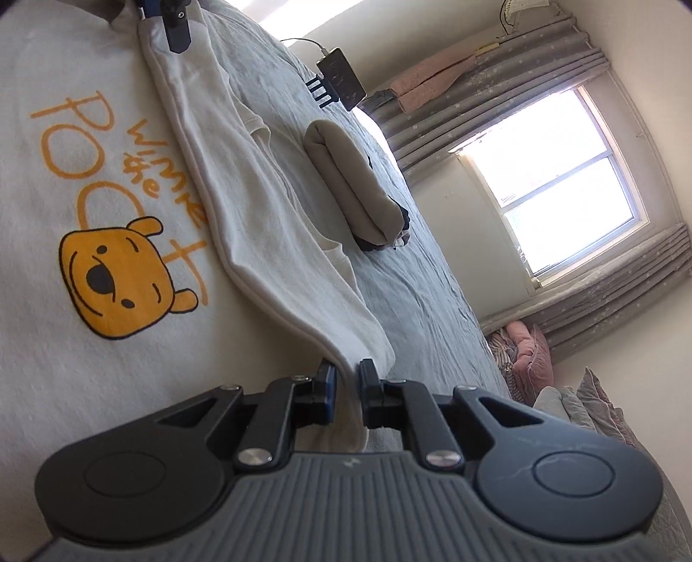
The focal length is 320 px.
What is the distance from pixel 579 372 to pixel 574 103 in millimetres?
2204

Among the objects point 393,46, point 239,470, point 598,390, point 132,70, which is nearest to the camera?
point 239,470

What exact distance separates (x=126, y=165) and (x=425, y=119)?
94.43 inches

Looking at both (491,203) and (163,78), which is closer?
(163,78)

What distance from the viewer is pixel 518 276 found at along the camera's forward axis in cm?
229.9

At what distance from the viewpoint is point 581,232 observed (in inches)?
86.97

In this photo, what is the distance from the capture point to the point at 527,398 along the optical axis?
1778 millimetres

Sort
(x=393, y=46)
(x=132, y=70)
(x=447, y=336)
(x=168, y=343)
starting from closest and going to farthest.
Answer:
(x=168, y=343), (x=132, y=70), (x=447, y=336), (x=393, y=46)

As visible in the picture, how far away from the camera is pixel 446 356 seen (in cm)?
54.8

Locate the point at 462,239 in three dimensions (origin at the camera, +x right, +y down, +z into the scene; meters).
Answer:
(0.878, -0.366, 2.375)

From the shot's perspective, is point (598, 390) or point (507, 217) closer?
point (598, 390)

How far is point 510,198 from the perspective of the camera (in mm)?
2315

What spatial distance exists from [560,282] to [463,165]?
1.221 m

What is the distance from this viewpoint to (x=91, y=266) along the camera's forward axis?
87mm

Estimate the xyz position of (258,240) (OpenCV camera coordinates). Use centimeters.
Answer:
(-5.3, -2.7, 18.4)

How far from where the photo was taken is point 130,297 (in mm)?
98

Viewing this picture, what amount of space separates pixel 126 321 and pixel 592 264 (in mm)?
2856

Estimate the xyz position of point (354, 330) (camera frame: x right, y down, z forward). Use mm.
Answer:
(3, 25, 185)

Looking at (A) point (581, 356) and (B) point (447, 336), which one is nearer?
(B) point (447, 336)

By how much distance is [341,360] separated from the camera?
0.447ft

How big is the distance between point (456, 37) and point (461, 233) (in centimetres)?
165.3

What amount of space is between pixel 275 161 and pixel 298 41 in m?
1.605

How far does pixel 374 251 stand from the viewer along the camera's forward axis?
44.0cm
